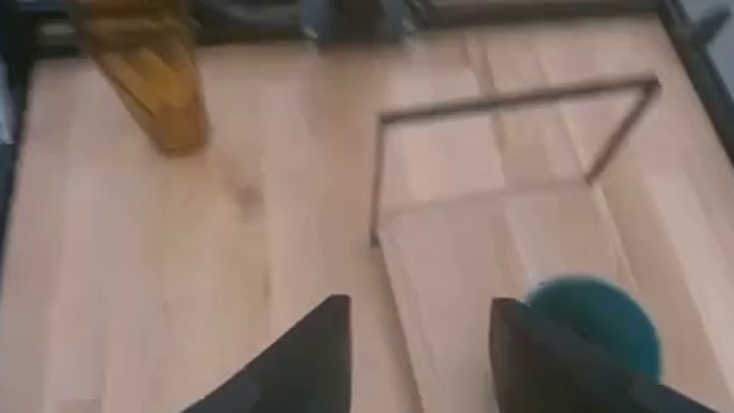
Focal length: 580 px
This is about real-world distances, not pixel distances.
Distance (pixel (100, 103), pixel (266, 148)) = 7.1 inches
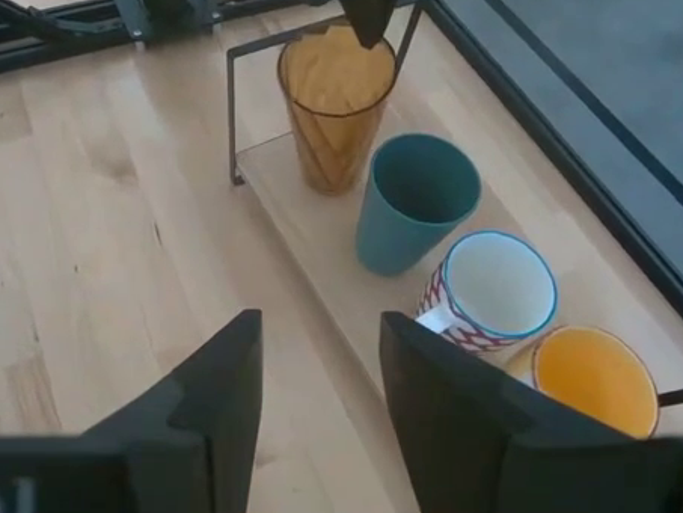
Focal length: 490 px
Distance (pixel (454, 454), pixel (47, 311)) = 18.3 inches
